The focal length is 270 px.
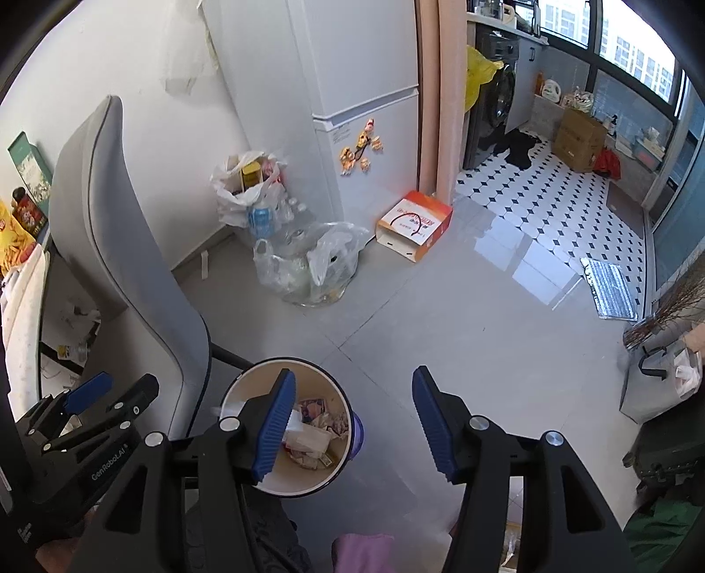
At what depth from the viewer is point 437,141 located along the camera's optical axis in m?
0.88

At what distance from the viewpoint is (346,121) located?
62.2 cm

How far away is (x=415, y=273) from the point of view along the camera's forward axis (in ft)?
3.32

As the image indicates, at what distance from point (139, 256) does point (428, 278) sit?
0.92m

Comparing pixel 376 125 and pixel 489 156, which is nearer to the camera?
pixel 376 125

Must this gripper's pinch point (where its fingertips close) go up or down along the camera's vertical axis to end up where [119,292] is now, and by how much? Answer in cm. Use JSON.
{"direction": "up", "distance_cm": 5.0}

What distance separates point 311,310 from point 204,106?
0.92 meters

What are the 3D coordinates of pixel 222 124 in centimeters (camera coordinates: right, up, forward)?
(-51.8, 71.0, 82.0)

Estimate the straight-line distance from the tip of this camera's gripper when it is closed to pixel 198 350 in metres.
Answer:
0.46

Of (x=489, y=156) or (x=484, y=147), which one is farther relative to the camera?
(x=489, y=156)

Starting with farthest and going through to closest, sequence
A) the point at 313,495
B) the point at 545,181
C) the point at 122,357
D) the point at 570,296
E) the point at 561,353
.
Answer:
the point at 545,181
the point at 570,296
the point at 561,353
the point at 313,495
the point at 122,357

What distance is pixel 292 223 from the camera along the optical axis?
0.94 m

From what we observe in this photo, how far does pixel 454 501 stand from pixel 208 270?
133.4 centimetres

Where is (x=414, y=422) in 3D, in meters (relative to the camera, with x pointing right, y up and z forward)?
(0.187, -0.361, 0.749)

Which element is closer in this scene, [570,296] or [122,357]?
[122,357]

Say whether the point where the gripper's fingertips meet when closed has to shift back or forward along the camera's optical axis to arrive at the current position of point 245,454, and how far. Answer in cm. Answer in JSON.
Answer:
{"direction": "back", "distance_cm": 6.3}

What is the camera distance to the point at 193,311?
1.646 ft

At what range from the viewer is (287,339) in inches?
36.45

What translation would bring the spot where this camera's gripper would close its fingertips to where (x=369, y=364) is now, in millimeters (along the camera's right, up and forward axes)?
(55, -162, 726)

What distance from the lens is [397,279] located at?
100.4 cm

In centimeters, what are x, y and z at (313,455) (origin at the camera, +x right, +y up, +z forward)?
(-9.2, -36.6, 57.0)

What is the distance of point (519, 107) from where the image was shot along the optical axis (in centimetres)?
131.6

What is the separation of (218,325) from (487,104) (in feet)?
5.28

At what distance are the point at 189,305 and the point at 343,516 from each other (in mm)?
709

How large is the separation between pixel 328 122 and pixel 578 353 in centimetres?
115.3

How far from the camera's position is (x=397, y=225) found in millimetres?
993

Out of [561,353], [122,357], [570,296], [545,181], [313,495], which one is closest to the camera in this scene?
[122,357]
